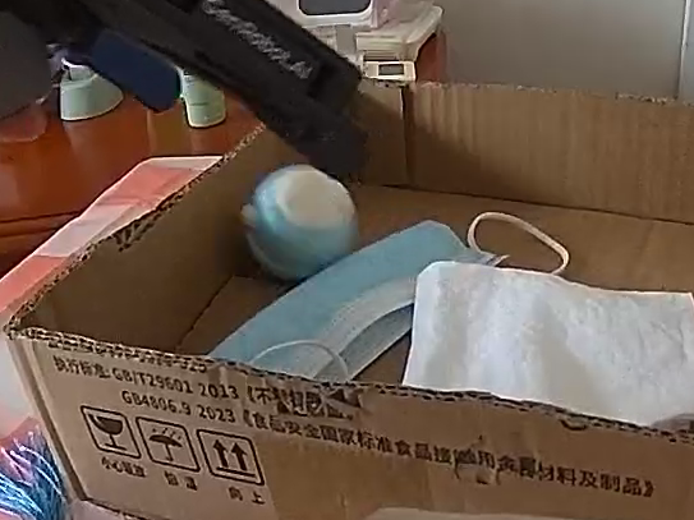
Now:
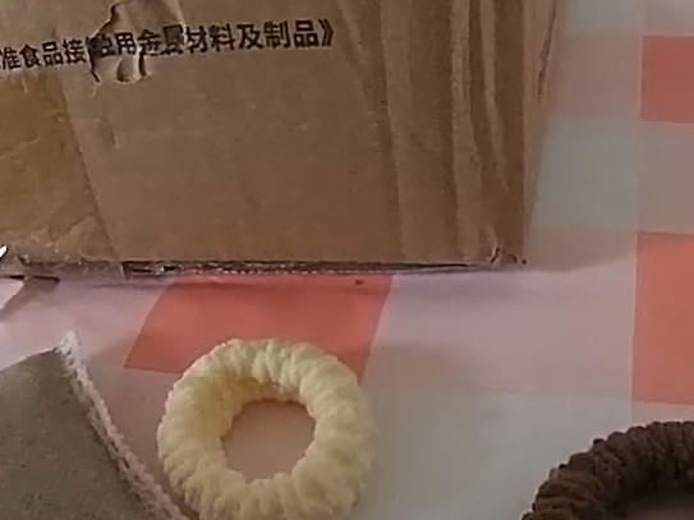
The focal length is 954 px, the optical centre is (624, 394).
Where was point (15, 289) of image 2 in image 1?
out of view
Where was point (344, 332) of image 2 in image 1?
out of view
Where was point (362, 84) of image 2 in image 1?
out of view
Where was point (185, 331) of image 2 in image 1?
out of view
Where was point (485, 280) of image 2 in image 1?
out of view
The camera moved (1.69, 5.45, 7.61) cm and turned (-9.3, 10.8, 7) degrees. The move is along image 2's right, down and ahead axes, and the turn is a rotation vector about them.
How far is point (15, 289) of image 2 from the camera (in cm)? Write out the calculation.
In image 1: out of view, so can't triangulate
Estimated depth ~ 20.3 cm
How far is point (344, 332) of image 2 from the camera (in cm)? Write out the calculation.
In image 1: out of view, so can't triangulate
Estimated depth ~ 20.2 cm
